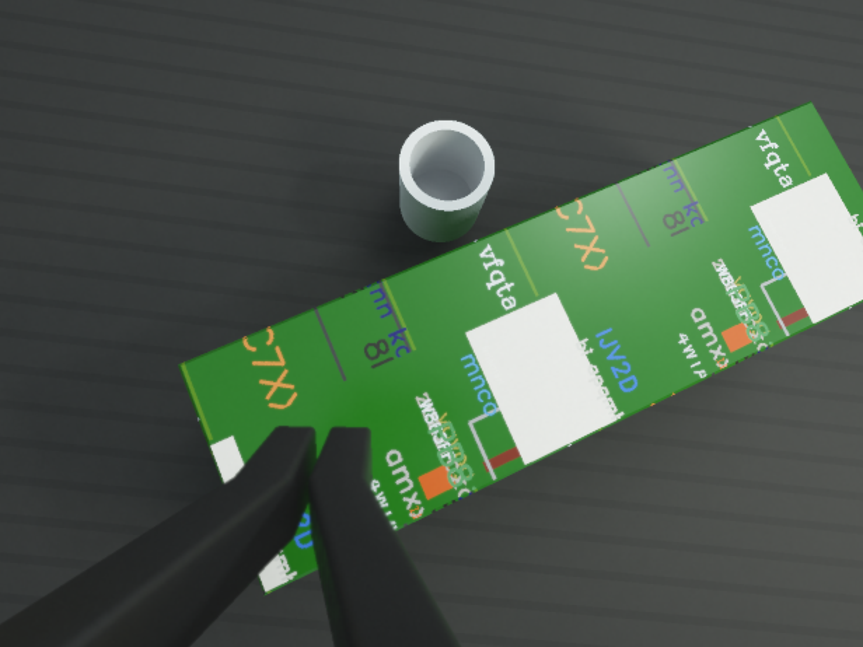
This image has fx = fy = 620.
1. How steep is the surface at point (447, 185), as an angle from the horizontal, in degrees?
0°
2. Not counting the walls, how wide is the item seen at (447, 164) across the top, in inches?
1.1 inches
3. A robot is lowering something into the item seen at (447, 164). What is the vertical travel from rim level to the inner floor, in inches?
1.5 inches
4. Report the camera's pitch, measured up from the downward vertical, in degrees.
8°
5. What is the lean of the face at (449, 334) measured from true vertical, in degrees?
90°
